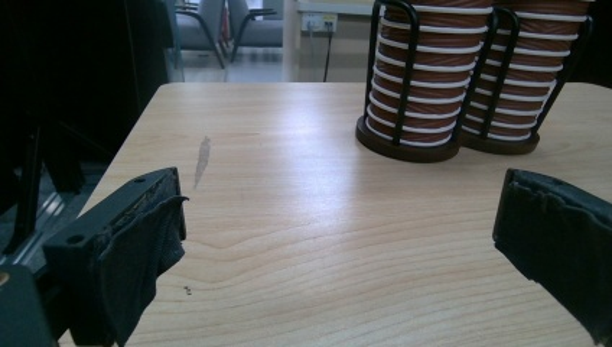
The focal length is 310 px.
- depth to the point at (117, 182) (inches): 9.4
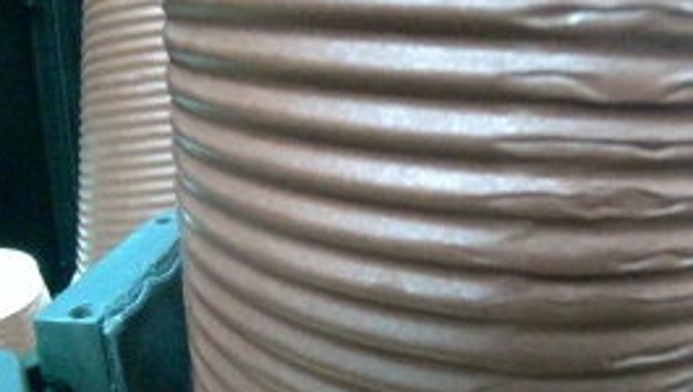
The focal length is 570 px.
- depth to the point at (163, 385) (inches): 3.0
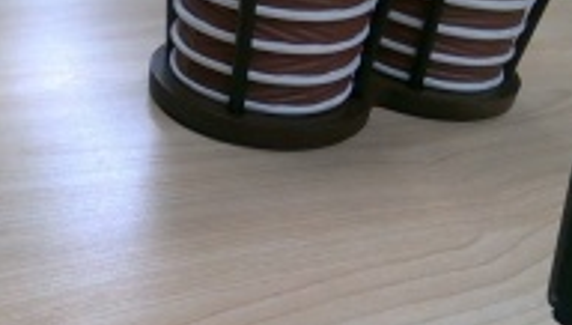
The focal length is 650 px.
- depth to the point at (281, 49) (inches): 10.3
